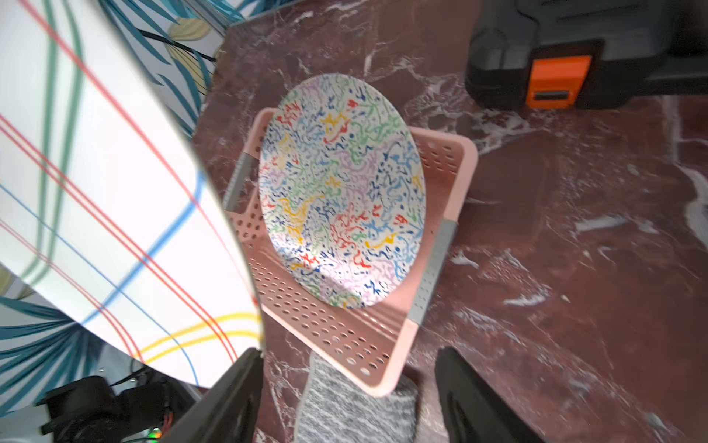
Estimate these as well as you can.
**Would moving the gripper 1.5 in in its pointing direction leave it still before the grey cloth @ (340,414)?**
Yes.

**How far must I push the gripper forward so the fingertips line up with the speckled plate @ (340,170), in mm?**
216 mm.

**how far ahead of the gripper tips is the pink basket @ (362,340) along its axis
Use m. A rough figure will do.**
0.13 m.

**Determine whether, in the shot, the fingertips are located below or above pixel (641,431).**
Above.

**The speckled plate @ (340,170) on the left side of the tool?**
Yes.

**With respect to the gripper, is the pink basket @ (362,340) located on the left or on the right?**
Right.

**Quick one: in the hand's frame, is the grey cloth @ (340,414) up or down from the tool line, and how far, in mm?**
216 mm down.

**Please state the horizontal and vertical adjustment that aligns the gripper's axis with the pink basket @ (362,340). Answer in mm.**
15 mm right and 151 mm down.

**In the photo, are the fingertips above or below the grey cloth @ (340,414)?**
Above.

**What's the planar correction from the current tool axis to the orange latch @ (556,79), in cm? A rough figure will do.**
17 cm right and 9 cm up.

